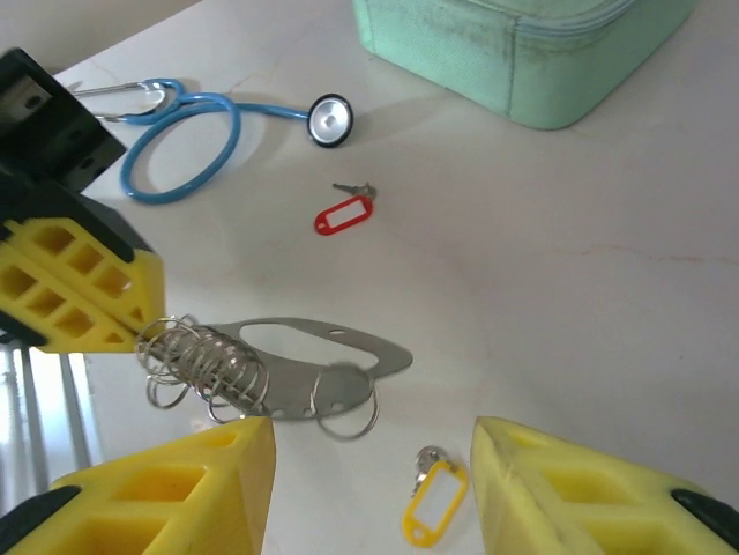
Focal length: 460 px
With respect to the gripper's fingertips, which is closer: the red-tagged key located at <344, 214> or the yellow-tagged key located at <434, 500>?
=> the yellow-tagged key
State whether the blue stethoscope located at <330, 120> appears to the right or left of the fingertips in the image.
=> left
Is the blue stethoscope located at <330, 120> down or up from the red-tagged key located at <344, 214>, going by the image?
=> up
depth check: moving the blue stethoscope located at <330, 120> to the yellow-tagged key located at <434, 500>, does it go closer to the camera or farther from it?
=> closer
